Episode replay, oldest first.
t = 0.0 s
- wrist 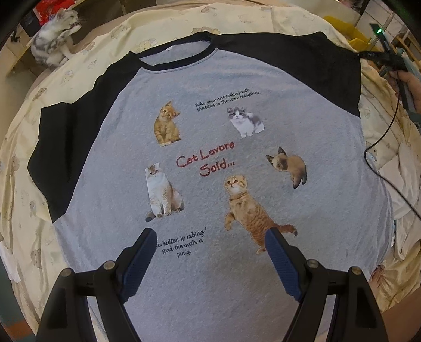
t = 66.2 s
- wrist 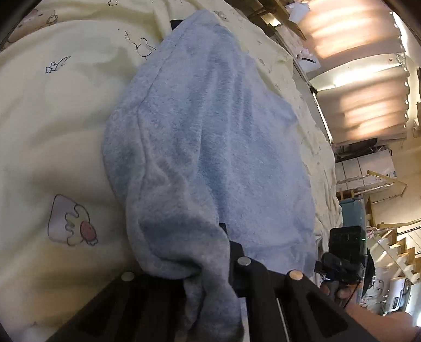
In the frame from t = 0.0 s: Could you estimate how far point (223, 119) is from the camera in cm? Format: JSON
{"estimate_cm": 24.1}
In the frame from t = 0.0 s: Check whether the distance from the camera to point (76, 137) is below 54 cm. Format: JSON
{"estimate": true}
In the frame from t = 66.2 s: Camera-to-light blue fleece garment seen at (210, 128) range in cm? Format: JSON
{"estimate_cm": 12.8}
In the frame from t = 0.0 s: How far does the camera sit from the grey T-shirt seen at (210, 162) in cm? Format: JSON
{"estimate_cm": 23.0}
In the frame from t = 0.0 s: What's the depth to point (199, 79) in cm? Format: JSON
{"estimate_cm": 25.4}
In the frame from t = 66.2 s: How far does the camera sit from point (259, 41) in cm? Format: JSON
{"estimate_cm": 33.7}
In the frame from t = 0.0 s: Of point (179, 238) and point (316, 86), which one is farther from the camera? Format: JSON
{"estimate": "point (316, 86)"}
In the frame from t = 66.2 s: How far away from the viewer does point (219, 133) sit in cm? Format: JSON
{"estimate_cm": 12.9}
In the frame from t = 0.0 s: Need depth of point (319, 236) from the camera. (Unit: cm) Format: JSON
{"estimate_cm": 20.7}
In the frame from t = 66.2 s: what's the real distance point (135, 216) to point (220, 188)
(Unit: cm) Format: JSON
{"estimate_cm": 6.4}
